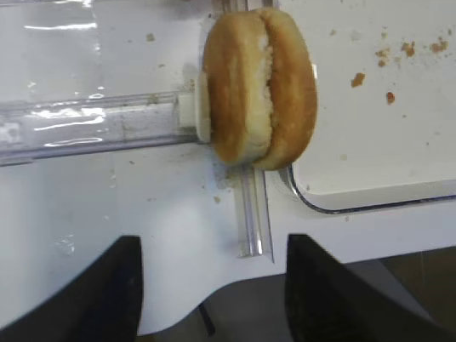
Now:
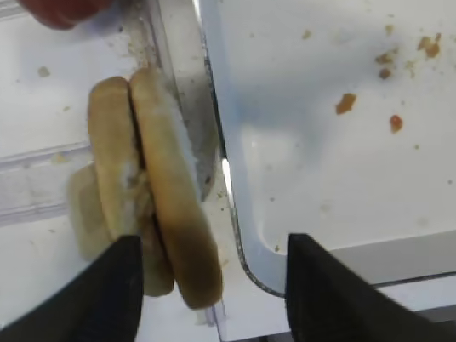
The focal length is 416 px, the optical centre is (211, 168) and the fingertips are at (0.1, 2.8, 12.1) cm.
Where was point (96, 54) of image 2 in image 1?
[190, 29]
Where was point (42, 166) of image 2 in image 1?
[137, 104]
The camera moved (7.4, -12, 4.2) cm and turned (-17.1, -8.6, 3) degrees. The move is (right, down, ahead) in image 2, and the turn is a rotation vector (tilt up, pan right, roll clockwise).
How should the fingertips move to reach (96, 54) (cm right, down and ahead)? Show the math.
Match in image 1: (190, 29)
Lens distortion: small
Corrected for the turn = (190, 29) rotated by (17.1, 8.6, -3) degrees = (243, -130)
Disparity in y = -130 - 54 = -184 px
Pixels from centre = -130 - 168 = -298 px
Depth = (focal length × move down - pixels from centre × move ahead) / disparity = (416 × (-12) - (-298) × 4.2) / (-184) = (-4992 - (-1251.6)) / (-184) = -3740.4 / (-184) = 20.3 cm
Right of the camera = (x - centre x) × depth / focal length = (96 - 211) × 20.3 / 416 = -5.6 cm
Down from the camera = (y - centre y) × depth / focal length = (54 - 168) × 20.3 / 416 = -5.6 cm
Offset = (right, down, depth) - fingertips = (-5.6, -5.6, 20.3) - (0.1, 2.8, 12.1) = (-5.7, -8.4, 8.2) cm
Between the fingers? no
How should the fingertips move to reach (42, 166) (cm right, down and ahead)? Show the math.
Match in image 1: (137, 104)
Lens distortion: small
Corrected for the turn = (137, 104) rotated by (17.1, 8.6, -3) degrees = (190, -29)
Disparity in y = -29 - 166 = -195 px
Pixels from centre = -29 - 168 = -197 px
Depth = (focal length × move down - pixels from centre × move ahead) / disparity = (416 × (-12) - (-197) × 4.2) / (-195) = (-4992 - (-827.4)) / (-195) = -4164.6 / (-195) = 21.4 cm
Right of the camera = (x - centre x) × depth / focal length = (42 - 211) × 21.4 / 416 = -8.7 cm
Down from the camera = (y - centre y) × depth / focal length = (166 - 168) × 21.4 / 416 = -0.1 cm
Offset = (right, down, depth) - fingertips = (-8.7, -0.1, 21.4) - (0.1, 2.8, 12.1) = (-8.8, -2.9, 9.3) cm
Between the fingers? no
